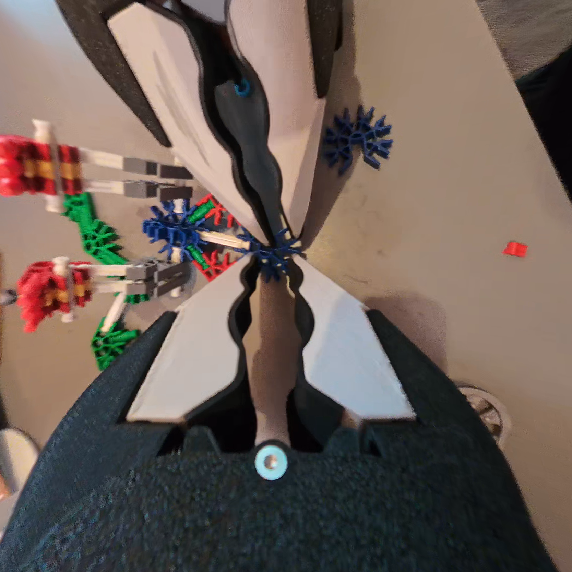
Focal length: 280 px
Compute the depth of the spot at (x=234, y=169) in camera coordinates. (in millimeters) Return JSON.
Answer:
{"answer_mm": 118}
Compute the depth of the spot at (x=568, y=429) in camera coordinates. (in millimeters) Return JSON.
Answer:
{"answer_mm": 147}
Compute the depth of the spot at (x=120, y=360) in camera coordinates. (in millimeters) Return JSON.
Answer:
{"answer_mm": 75}
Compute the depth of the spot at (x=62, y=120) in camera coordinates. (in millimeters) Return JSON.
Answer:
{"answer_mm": 191}
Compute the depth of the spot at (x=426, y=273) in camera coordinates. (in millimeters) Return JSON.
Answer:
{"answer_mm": 157}
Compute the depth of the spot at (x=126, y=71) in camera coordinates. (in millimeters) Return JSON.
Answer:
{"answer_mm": 99}
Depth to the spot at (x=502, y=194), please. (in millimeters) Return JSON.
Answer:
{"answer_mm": 151}
